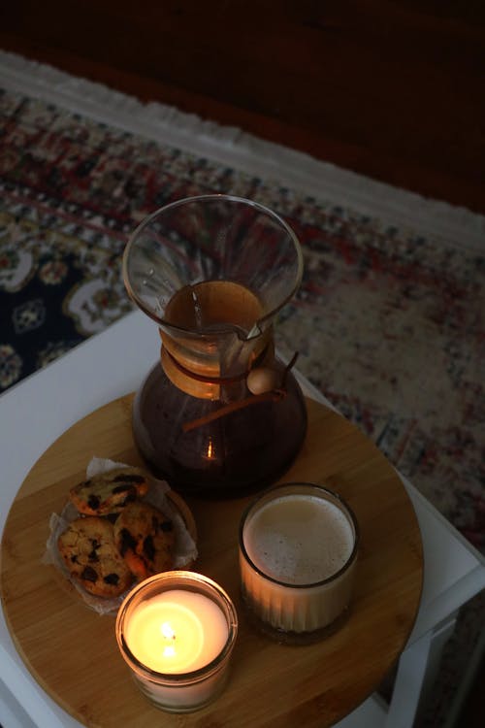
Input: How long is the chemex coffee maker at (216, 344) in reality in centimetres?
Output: I'd say 21.2 cm.
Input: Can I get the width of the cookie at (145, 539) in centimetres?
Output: That'd be about 5.0 cm.
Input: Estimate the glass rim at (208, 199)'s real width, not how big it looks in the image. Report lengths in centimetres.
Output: About 12.5 cm across.
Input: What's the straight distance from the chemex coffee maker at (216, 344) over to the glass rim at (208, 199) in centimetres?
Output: Just about 14.1 cm.
